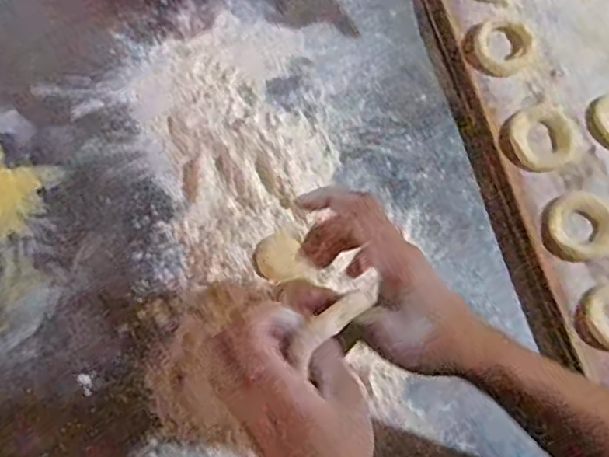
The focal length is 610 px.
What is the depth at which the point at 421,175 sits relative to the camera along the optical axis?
0.587 metres

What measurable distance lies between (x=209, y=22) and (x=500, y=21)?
298 millimetres

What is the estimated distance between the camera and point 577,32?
60.7 cm

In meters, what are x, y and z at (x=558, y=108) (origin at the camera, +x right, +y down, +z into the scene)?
(0.245, -0.116, 0.578)

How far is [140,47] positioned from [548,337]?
18.70 inches

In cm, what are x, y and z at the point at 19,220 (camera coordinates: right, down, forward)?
(-25.2, -0.8, 55.6)

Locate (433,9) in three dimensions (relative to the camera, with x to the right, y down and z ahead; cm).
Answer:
(13.4, -22.9, 62.5)

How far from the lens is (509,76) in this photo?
59.2cm

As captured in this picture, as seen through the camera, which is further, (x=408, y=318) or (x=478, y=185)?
(x=478, y=185)

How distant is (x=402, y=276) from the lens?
386 mm

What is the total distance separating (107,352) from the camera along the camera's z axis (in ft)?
1.735

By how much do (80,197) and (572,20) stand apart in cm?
51.6

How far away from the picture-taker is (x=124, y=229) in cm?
56.0

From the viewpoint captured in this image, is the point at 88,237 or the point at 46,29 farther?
the point at 46,29

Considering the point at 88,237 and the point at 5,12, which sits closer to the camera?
the point at 88,237

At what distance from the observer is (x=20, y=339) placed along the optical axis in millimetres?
526

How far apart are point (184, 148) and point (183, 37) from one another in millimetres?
122

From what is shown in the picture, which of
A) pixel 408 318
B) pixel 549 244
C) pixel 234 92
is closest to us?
pixel 408 318

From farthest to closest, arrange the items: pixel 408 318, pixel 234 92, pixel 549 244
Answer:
1. pixel 234 92
2. pixel 549 244
3. pixel 408 318

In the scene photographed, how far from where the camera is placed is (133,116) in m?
0.592

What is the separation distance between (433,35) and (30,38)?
0.405 m

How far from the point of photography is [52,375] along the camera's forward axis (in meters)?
0.519

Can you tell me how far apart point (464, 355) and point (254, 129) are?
29.0 centimetres
